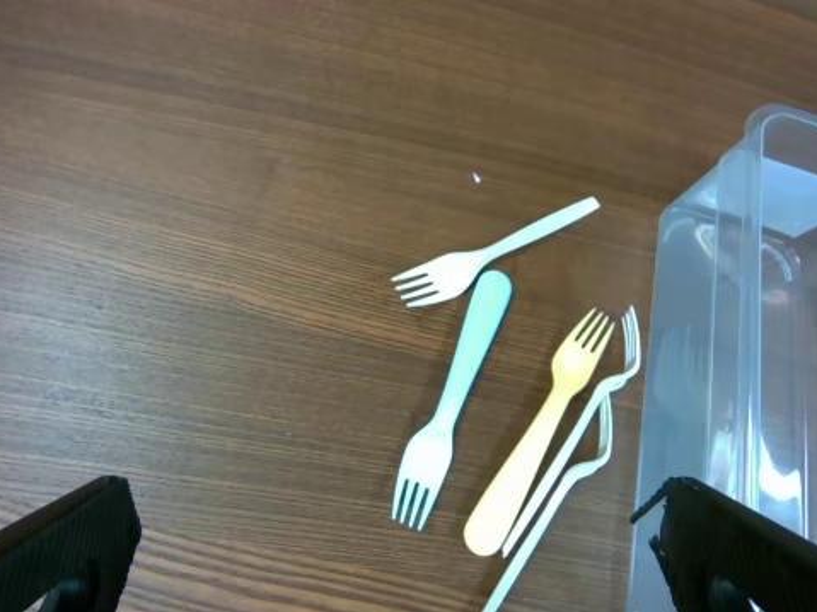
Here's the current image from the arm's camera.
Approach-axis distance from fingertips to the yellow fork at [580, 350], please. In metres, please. 0.222 m
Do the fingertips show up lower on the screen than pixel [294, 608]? no
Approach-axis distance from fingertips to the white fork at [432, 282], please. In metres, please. 0.239 m
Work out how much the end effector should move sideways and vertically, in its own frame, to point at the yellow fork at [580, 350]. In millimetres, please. right: 110 mm; down: 100 mm
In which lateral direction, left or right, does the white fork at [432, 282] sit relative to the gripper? right
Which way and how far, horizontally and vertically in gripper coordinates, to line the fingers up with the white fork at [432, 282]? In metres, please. right: 0.020 m; down: 0.062 m
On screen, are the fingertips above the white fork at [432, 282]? no
